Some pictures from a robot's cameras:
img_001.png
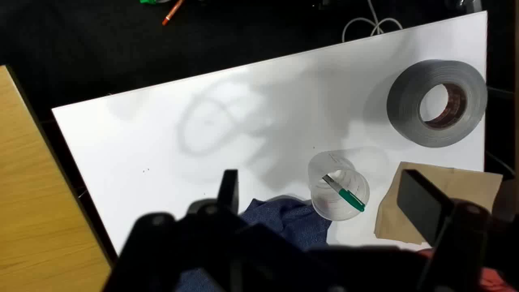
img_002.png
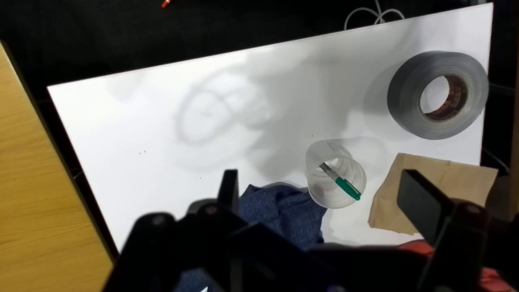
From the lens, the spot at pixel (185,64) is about 49.8 cm away.
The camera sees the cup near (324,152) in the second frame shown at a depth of 48.3 cm.
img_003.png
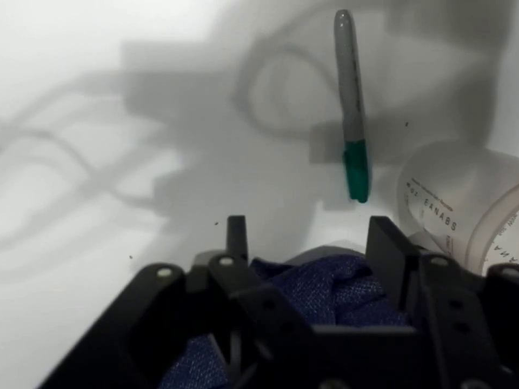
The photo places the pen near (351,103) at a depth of 28.2 cm.
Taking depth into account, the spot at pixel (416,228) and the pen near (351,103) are 12.4 cm apart.
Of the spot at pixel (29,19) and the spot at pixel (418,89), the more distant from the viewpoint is the spot at pixel (418,89).
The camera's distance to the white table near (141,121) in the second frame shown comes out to 53.3 cm.
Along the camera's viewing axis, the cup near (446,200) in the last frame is 25.5 cm out.
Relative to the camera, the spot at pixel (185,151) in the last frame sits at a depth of 27.3 cm.
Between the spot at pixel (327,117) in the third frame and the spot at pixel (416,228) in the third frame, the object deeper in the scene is the spot at pixel (416,228) in the third frame.
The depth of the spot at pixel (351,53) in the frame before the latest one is 50.2 cm.
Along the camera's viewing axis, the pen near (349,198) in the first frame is 48.8 cm out.
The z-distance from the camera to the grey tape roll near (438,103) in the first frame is 54.3 cm.
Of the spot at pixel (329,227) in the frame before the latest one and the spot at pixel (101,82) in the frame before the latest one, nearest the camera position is the spot at pixel (101,82) in the frame before the latest one.
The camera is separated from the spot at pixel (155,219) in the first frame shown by 10.5 cm.
